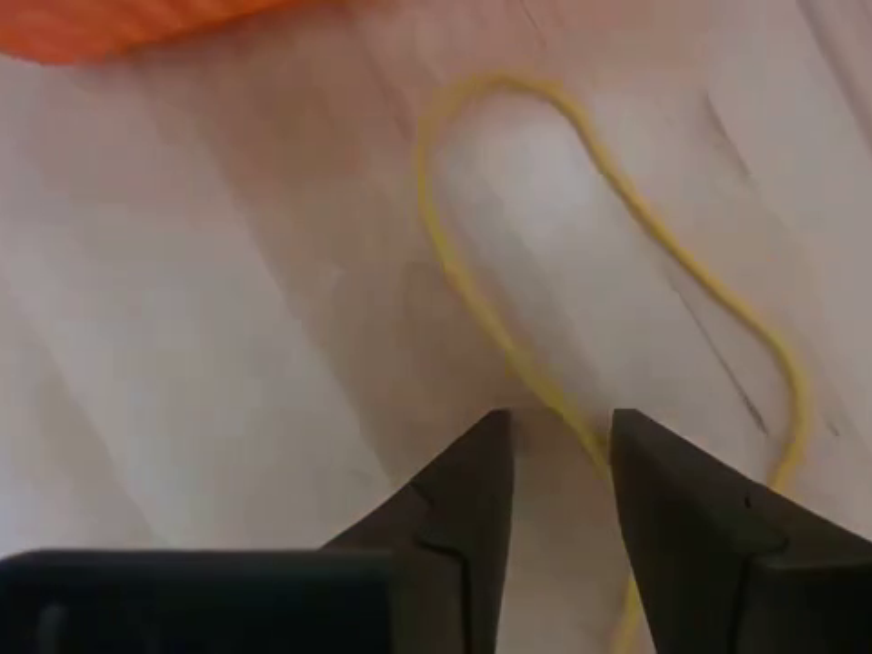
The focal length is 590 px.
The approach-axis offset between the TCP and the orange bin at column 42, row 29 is 0.3in.
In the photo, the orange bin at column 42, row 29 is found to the left of the gripper.
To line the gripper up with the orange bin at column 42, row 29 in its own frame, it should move 3.3in to the left and 2.7in up.
